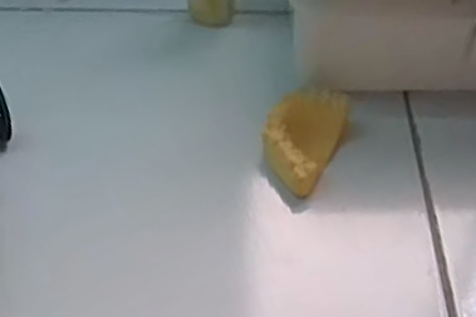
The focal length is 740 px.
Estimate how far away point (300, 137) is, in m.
0.42
